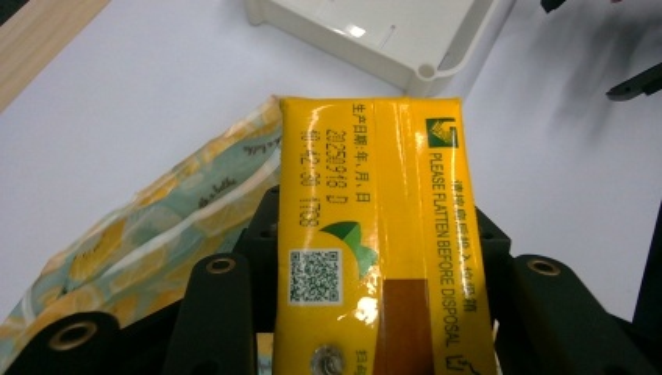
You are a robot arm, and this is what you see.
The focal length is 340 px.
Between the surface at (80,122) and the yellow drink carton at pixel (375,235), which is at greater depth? The surface at (80,122), I'd say.
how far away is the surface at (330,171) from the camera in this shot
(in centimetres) Maybe 7.3 centimetres.
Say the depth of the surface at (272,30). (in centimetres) The camera is 30.4 centimetres from the surface at (272,30).
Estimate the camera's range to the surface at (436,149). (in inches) Close to 3.0 inches.
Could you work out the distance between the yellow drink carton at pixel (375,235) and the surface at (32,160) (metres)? It comes to 0.311 metres.
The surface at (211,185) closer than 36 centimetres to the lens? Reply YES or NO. YES.
